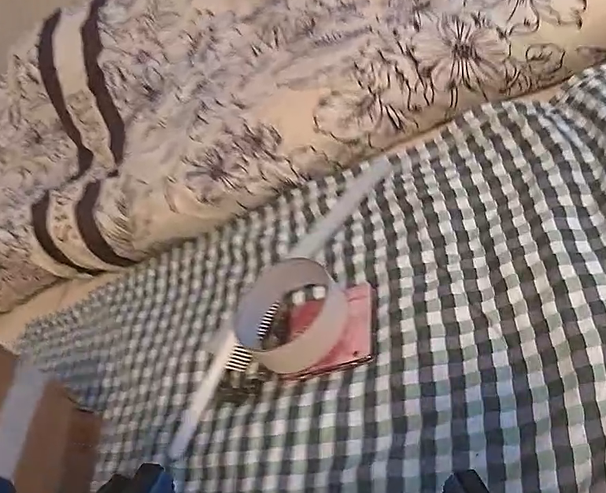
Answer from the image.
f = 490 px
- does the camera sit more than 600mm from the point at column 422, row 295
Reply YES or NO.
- NO.
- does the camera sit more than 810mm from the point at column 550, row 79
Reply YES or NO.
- NO.
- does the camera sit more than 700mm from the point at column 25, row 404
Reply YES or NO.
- NO.
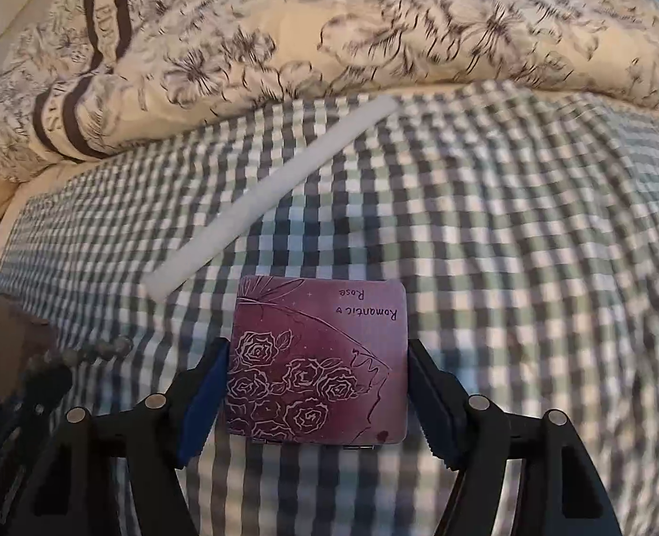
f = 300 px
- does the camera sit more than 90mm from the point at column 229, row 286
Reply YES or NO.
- YES.
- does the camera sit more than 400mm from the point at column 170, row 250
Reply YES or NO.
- NO.
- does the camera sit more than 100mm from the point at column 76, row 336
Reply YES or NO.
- YES.
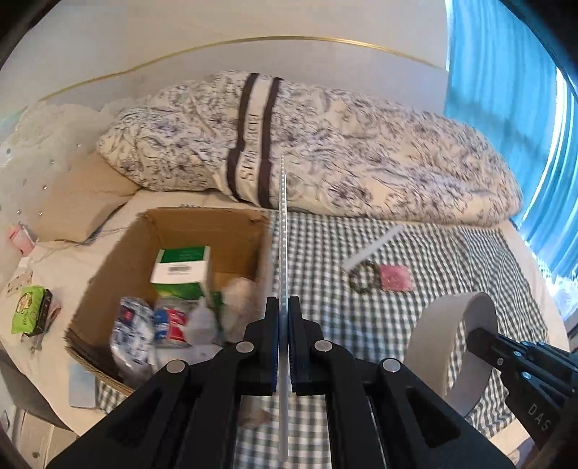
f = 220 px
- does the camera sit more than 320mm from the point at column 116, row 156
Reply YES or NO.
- YES.
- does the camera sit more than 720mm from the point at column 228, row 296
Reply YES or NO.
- NO.
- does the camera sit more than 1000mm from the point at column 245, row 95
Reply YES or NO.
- NO.
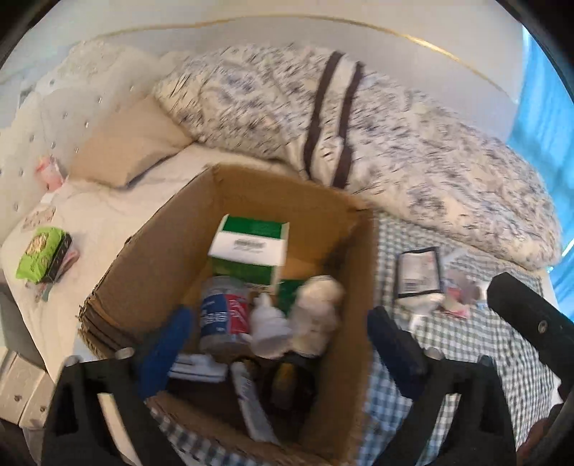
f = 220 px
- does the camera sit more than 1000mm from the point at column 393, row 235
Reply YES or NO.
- NO.
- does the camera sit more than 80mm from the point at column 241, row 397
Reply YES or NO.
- YES.
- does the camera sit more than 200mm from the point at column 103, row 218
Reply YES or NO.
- YES.
